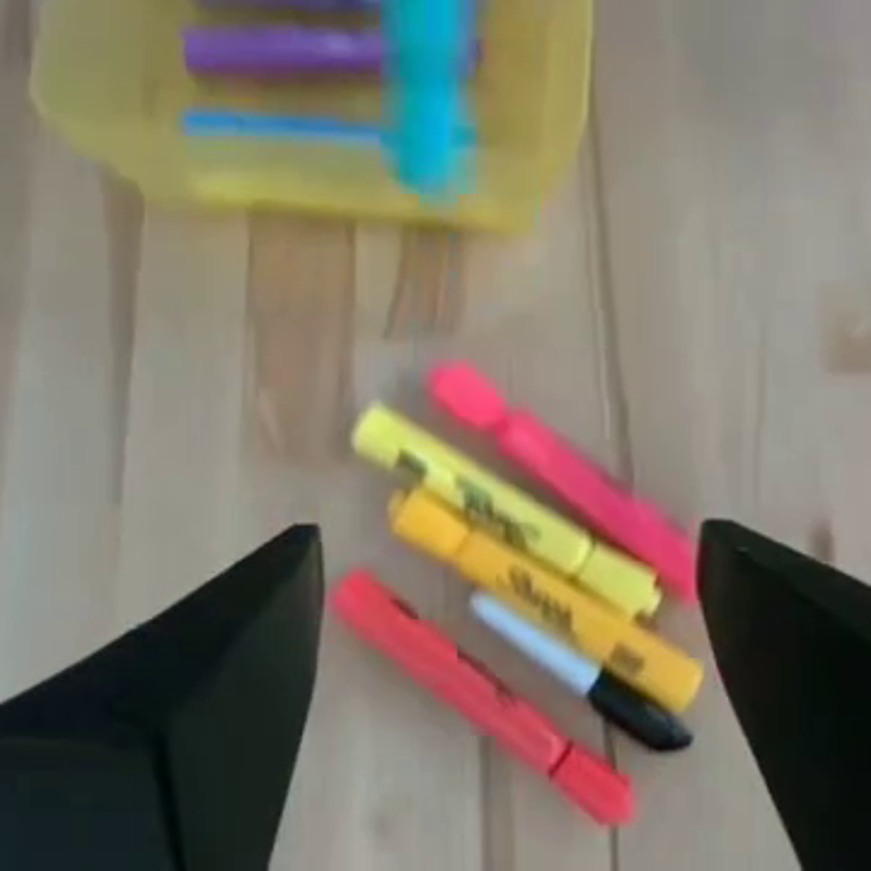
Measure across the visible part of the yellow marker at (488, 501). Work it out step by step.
Physical span ~ 12.2 cm
Edge pixels: (358, 422), (658, 605)
Span in pixels = sqrt((658 - 358)**2 + (605 - 422)**2) = 351 px
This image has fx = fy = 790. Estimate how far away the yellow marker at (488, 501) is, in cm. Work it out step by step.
Distance = focal length * physical span / span in pixels = 790 * 12.2 / 351 = 27.5 cm
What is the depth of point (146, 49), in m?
0.319
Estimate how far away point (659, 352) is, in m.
0.303
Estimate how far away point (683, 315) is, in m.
0.306
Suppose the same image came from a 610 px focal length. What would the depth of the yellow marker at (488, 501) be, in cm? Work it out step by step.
Distance = focal length * physical span / span in pixels = 610 * 12.2 / 351 = 21.2 cm
